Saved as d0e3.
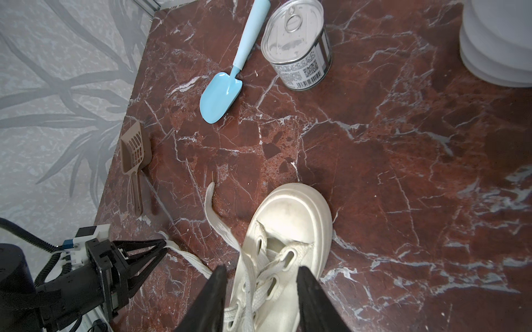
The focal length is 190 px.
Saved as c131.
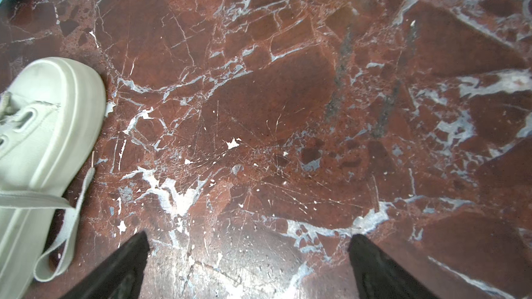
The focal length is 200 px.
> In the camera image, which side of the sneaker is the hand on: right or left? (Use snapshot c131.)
Right.
